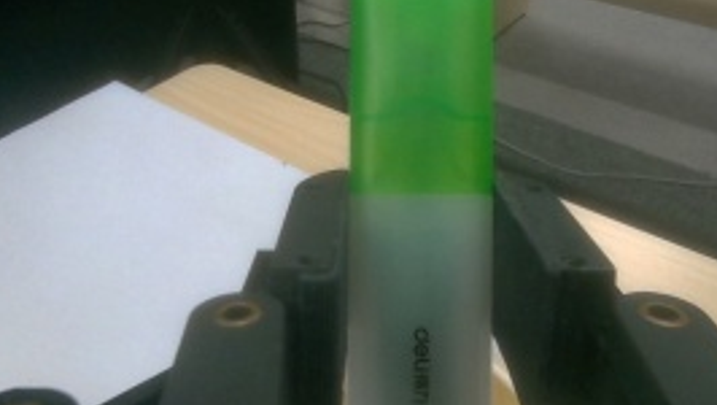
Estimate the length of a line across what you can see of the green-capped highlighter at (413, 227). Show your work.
Real size ~ 1.9 cm
Endpoints: (352, 227), (489, 229)
Apparent size = sqrt((489 - 352)**2 + (229 - 227)**2) = 137 px
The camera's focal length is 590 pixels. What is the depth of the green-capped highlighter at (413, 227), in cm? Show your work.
Distance from the camera = focal length * real size / apparent size = 590 * 1.9 / 137 = 8.2 cm
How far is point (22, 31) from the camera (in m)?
0.94
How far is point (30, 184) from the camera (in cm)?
39.7
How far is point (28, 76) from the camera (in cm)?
97.7
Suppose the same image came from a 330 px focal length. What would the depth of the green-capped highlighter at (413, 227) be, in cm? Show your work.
Distance from the camera = focal length * real size / apparent size = 330 * 1.9 / 137 = 4.6 cm
